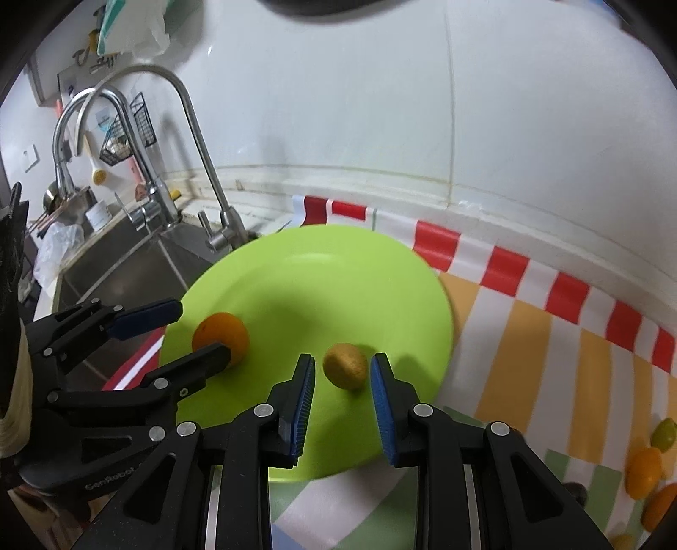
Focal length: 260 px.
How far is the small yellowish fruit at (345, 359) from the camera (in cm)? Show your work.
True size ≈ 2.6 cm
Edges: (341, 387), (349, 343)
Size in the image = √((349 - 341)² + (387 - 343)²) = 45 px
Depth = focal length · true size / size in the image = 260 · 2.6 / 45 = 15.0 cm
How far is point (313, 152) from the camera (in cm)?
26.5
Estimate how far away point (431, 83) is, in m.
0.147
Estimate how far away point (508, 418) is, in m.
0.121
